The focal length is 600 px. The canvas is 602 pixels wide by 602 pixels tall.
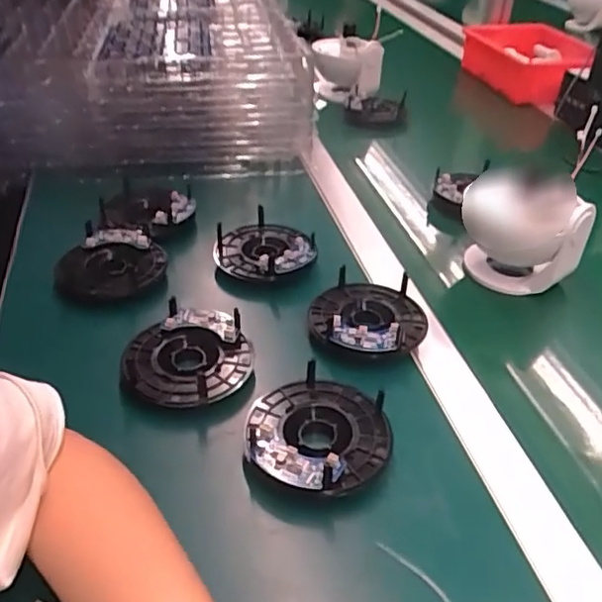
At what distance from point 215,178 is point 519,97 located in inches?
29.28

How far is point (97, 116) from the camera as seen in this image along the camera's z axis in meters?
0.717

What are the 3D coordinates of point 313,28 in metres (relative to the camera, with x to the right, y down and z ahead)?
(0.028, -0.611, 1.354)

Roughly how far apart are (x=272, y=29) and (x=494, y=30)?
57.2 cm

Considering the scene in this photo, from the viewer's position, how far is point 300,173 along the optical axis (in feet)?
2.610

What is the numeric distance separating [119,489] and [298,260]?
30.7cm

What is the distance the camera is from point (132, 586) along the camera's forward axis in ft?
0.905

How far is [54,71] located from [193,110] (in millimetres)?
167

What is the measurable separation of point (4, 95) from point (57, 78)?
0.206 ft

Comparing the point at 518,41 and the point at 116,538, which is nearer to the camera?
the point at 116,538

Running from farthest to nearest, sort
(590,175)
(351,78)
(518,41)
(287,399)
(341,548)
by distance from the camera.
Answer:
(518,41) > (351,78) > (590,175) > (287,399) > (341,548)

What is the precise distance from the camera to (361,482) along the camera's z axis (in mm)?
396

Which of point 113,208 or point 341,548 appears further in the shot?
point 113,208

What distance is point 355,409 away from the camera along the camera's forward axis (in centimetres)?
44.4

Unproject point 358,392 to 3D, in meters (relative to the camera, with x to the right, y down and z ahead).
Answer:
(0.044, 0.069, 0.456)

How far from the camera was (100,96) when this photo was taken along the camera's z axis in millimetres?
701

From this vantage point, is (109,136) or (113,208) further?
(109,136)

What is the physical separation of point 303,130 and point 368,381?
396 mm

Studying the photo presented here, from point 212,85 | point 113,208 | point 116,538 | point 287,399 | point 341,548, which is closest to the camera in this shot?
point 116,538

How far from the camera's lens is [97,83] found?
0.687 m

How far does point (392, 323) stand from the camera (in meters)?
0.504

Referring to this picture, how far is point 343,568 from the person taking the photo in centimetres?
37.0

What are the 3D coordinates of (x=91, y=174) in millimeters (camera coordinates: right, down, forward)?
(-258, -156, 744)
